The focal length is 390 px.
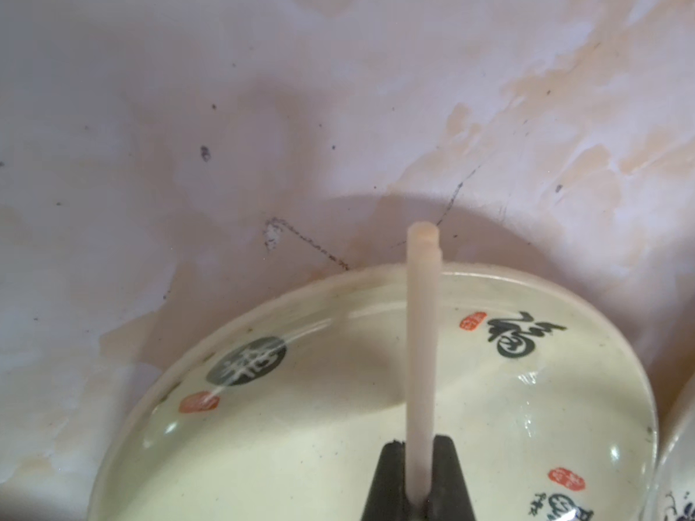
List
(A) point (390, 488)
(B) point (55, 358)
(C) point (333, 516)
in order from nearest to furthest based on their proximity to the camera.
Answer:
(A) point (390, 488) → (B) point (55, 358) → (C) point (333, 516)

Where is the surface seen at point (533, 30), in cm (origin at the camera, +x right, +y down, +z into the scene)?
(4.1, -4.7, 7.8)

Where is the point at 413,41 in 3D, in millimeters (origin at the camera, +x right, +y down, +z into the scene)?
(14, -43, 79)

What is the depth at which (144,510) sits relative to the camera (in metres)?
0.11

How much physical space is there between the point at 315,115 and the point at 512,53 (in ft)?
0.15

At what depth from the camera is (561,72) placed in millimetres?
82

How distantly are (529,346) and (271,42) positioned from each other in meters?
0.09

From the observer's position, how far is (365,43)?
7.9 cm

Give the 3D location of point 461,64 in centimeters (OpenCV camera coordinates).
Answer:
(2.5, -4.0, 8.1)

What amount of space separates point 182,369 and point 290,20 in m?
0.07

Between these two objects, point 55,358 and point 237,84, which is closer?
point 237,84

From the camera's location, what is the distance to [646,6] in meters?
0.08

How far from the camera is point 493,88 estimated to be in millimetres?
83

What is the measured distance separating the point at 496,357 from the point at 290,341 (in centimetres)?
5.7

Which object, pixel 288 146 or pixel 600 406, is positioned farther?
pixel 600 406

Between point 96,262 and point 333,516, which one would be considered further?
point 333,516

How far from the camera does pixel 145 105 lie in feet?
0.27

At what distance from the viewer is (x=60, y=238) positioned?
0.09 meters

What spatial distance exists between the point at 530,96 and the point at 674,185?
0.05 m

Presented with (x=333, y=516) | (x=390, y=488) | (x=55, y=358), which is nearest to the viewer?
(x=390, y=488)

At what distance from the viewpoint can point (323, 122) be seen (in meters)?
0.09

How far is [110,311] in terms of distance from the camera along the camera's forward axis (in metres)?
0.10

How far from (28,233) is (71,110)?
27mm
